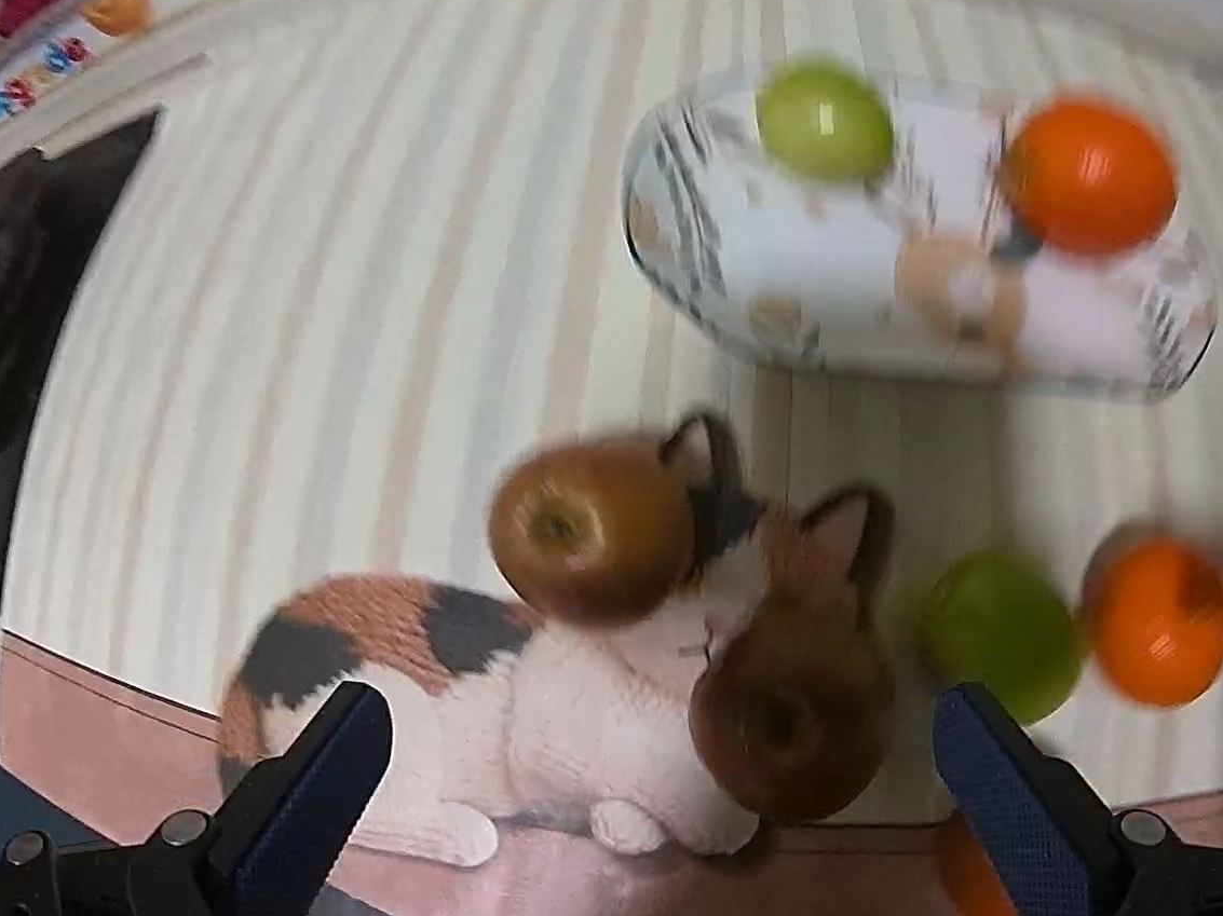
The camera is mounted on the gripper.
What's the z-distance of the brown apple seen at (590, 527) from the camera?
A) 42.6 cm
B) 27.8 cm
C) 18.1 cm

C

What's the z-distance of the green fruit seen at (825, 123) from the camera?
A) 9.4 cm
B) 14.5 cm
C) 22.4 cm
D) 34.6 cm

C

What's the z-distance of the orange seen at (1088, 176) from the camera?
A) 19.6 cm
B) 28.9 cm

A

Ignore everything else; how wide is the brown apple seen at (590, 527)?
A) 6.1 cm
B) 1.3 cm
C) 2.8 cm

A

